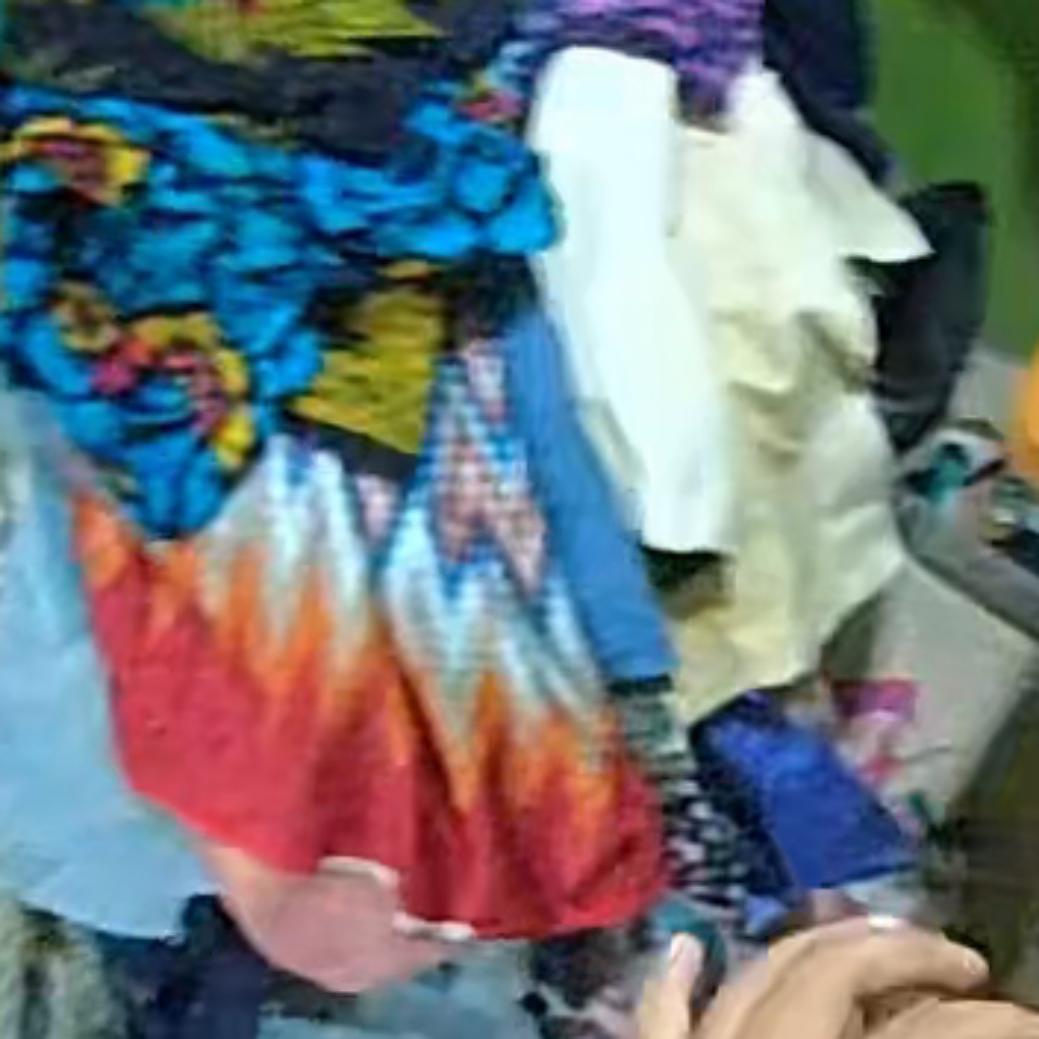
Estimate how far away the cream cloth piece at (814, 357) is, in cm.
101.7
